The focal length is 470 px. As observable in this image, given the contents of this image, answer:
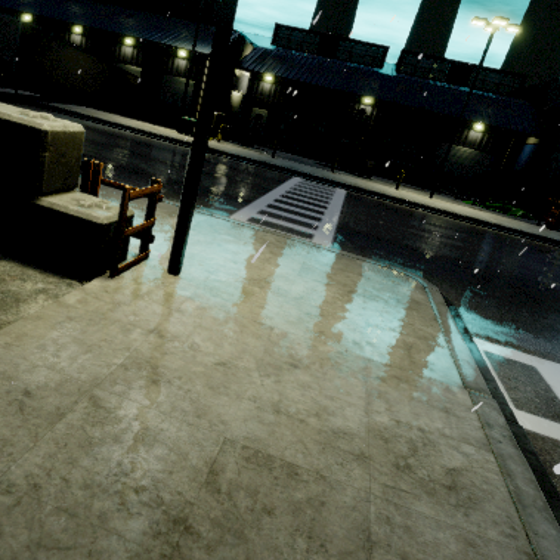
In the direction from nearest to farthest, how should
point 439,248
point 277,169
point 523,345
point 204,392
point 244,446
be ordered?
1. point 244,446
2. point 204,392
3. point 523,345
4. point 439,248
5. point 277,169

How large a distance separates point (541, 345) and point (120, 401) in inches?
332

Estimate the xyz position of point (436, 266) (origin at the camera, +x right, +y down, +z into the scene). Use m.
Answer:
(4.27, -0.40, 13.75)

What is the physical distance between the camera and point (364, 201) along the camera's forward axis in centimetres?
2310

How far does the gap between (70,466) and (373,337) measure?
185 inches

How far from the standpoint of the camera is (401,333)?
24.5 ft

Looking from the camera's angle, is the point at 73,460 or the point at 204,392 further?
the point at 204,392

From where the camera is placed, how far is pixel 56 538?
2.73 metres

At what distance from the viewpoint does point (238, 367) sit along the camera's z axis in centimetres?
517

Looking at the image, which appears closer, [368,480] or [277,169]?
[368,480]

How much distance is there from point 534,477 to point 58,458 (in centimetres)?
429

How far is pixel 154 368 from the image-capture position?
15.3 ft

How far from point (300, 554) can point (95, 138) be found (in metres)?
21.3

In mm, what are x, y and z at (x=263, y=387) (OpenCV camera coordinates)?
(-190, 1109, 4935)

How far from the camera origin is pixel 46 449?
3308mm

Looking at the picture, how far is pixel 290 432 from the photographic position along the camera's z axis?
4.38 meters

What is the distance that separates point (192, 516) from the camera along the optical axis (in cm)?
320

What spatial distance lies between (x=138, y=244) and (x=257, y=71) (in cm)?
3390

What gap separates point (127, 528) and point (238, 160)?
24.5 metres

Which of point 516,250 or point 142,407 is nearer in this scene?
point 142,407

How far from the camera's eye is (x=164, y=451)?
3667mm

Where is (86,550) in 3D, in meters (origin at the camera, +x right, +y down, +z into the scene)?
(-1.16, 1.60, 2.73)

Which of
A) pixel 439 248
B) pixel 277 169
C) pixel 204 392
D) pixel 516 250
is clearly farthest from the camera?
pixel 277 169
